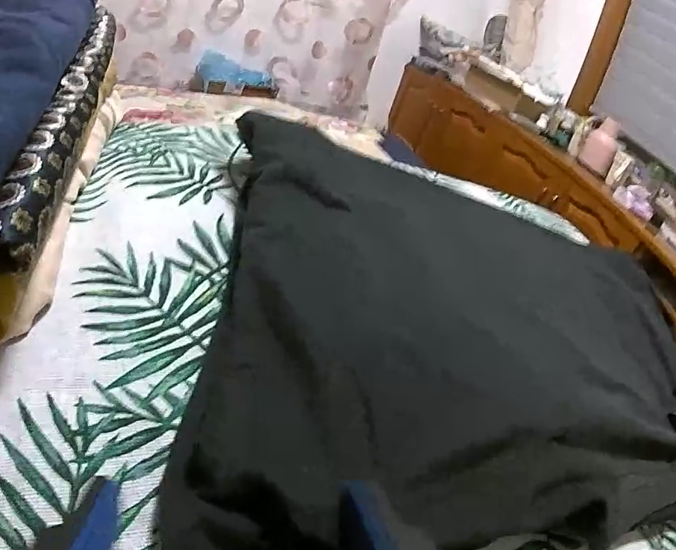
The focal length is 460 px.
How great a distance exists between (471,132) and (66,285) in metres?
1.948

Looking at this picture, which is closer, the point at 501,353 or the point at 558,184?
the point at 501,353

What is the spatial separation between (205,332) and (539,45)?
238.6cm

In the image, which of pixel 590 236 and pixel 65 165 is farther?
pixel 590 236

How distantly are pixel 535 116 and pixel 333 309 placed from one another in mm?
1956

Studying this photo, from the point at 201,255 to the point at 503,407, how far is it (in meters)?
0.151

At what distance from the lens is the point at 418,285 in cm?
23.8

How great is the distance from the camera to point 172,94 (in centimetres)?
125.0

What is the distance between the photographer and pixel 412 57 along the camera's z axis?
217.9 centimetres

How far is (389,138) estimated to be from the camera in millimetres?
1594

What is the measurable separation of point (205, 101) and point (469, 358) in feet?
4.204

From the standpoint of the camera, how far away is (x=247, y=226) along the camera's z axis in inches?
8.82

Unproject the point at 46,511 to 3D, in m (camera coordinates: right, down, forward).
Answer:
(-0.077, 0.062, 0.094)

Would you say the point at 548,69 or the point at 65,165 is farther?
the point at 548,69

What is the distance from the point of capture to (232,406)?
139 millimetres

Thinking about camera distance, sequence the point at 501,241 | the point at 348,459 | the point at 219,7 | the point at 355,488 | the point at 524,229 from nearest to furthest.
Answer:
the point at 355,488 < the point at 348,459 < the point at 501,241 < the point at 524,229 < the point at 219,7

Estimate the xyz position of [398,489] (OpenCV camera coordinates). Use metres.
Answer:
(0.022, 0.068, 0.138)

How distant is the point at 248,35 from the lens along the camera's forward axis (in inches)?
72.35

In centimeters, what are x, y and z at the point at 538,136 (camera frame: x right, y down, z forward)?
(83.5, -59.2, 171.7)

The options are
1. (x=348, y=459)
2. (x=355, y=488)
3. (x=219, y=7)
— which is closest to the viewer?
(x=355, y=488)

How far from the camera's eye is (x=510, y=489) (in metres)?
0.152

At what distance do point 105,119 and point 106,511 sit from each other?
9.91 inches

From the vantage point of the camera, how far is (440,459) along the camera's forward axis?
152mm
